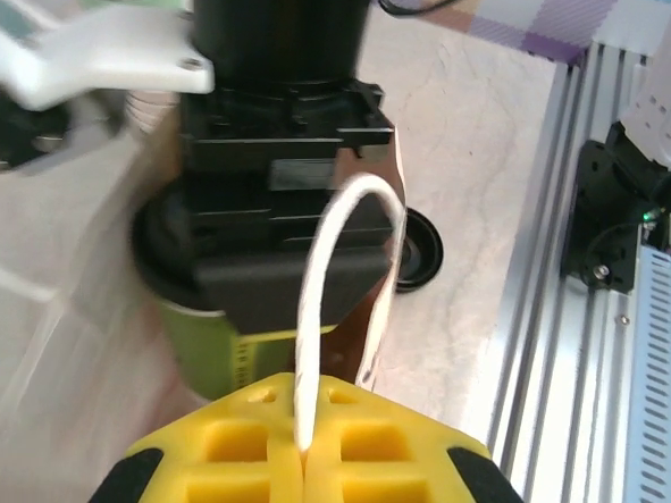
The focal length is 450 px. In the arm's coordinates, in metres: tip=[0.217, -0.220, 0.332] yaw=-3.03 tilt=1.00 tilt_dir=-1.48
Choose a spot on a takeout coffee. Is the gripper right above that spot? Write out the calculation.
Takeout coffee: at (202, 350)
Where the gripper would land: (292, 476)
Offset right in the picture ≈ -0.043 m
Offset up in the picture ≈ 0.041 m
Picture right, in the arm's axes = (cos(yaw), sin(yaw)) = (cos(-3.03), sin(-3.03)) = (-0.994, -0.111)
Picture up, in the arm's axes = (-sin(yaw), cos(yaw)) = (0.111, -0.994)
Move = offset right × picture right + offset up × picture up = -0.043 × (-0.994, -0.111) + 0.041 × (0.111, -0.994) = (0.047, -0.036) m
Goal = tip + move = (0.217, -0.220) + (0.047, -0.036) = (0.264, -0.256) m
Distance to move = √(0.047² + (-0.036)²) = 0.059 m
Lined up (within 0.02 m)? 0.059 ≥ 0.02, so no
